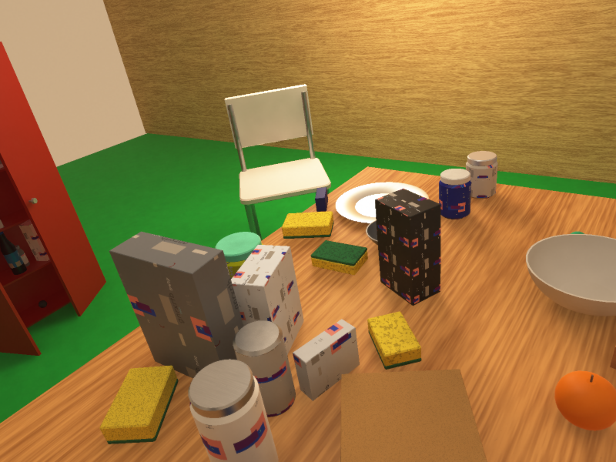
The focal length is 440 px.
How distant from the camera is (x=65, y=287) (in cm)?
213.8

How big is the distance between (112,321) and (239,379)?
1.91m

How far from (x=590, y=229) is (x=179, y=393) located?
84.1 cm

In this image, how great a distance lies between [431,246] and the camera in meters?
0.74

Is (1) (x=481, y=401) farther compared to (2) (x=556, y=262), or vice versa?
(2) (x=556, y=262)

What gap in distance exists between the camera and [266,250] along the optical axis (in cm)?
70.2

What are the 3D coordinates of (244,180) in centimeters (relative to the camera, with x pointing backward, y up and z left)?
(-227.8, 25.9, 32.6)

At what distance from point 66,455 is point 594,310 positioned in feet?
2.53

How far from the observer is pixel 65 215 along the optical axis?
2186mm

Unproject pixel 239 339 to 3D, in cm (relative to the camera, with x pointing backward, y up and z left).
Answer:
(-57.7, -14.1, 8.9)

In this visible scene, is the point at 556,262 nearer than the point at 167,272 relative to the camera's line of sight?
No

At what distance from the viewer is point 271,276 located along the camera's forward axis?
2.102ft

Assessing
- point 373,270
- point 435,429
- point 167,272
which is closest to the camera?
point 435,429

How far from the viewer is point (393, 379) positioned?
0.57 meters

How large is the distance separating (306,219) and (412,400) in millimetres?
576

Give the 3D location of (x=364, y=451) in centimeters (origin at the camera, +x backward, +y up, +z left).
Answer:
(-49.2, -24.5, -6.3)

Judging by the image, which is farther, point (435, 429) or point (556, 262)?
point (556, 262)

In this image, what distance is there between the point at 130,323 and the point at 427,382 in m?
1.86

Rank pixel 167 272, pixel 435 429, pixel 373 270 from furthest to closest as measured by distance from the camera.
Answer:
pixel 373 270 > pixel 167 272 > pixel 435 429

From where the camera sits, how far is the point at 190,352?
2.148ft

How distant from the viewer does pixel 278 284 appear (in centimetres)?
66.5

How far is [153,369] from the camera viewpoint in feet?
2.21

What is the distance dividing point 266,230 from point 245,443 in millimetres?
2302
